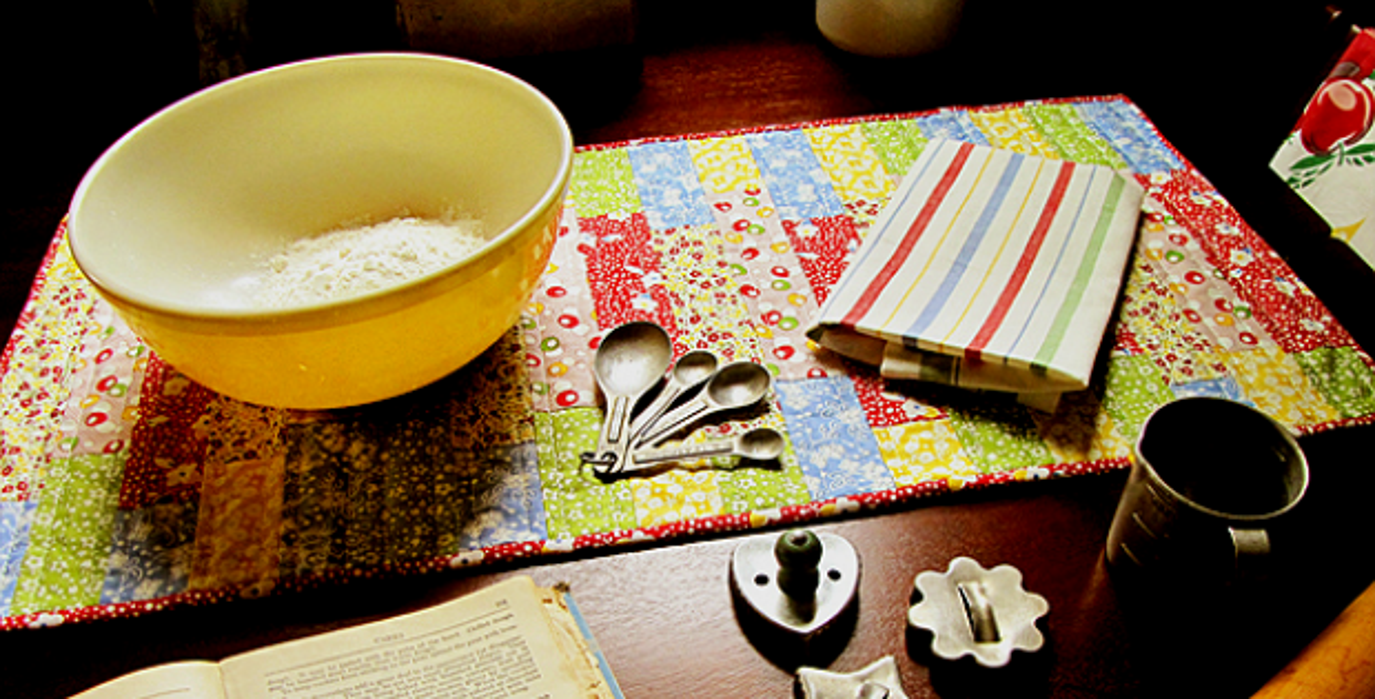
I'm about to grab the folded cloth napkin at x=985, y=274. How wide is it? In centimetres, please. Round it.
Roughly 15 centimetres

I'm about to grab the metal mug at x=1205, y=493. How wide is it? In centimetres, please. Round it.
Roughly 9 centimetres

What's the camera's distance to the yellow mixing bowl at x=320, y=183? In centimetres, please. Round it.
Roughly 72 centimetres

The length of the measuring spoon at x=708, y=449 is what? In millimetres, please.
Roughly 95 millimetres

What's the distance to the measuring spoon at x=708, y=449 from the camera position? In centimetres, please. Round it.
Roughly 62 centimetres

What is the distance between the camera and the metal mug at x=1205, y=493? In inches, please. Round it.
Roughly 22 inches

